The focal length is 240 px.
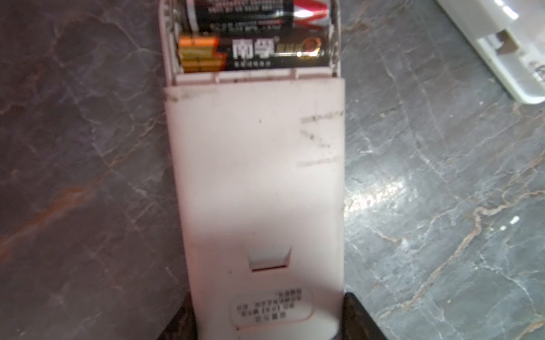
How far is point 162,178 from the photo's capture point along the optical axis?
8.7cm

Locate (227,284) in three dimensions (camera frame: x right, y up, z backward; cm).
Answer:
(-1.5, -3.5, -7.9)

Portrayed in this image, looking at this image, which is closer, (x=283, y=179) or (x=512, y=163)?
(x=283, y=179)

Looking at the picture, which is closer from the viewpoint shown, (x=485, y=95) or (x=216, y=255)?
(x=216, y=255)

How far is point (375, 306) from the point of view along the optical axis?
10.8cm

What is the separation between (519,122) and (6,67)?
186 mm

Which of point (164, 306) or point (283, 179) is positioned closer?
point (283, 179)

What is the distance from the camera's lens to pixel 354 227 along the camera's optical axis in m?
0.100

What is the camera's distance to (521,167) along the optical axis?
10.4 cm

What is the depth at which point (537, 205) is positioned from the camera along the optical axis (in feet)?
0.356

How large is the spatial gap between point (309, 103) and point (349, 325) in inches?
2.77

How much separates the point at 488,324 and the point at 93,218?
0.177 m

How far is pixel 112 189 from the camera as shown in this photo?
86 mm

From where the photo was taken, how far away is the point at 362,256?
103mm

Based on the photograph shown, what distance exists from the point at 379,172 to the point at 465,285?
0.067 m

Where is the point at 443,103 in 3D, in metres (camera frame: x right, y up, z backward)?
(0.066, 0.024, -0.095)

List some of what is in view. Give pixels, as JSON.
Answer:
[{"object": "white remote control", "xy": [256, 187]}]

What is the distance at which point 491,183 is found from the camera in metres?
0.104
